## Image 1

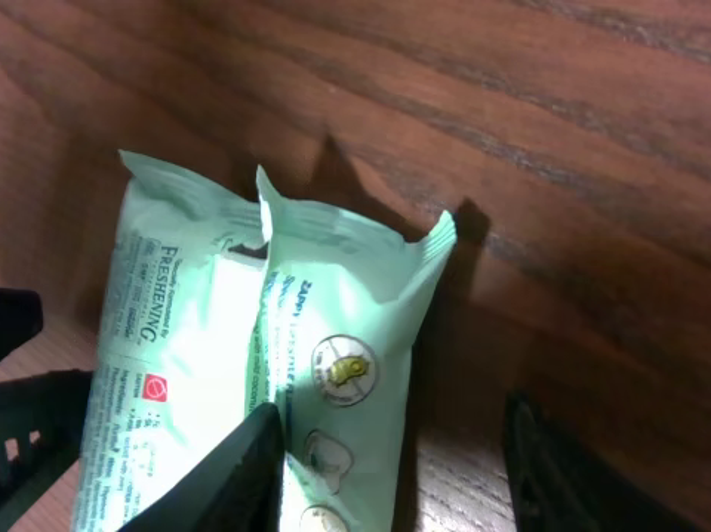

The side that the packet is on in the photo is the left.
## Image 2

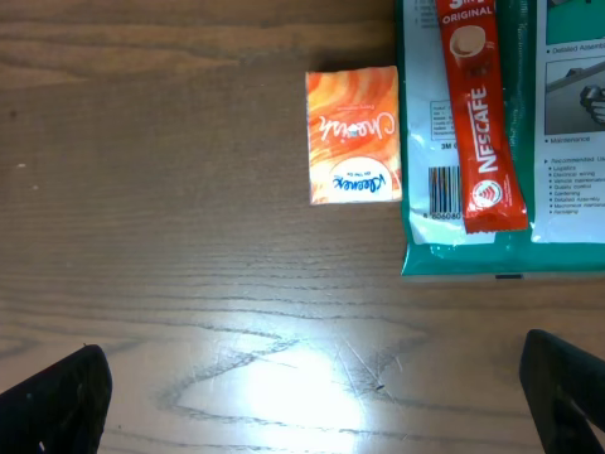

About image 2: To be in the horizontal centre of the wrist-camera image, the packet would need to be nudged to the left.
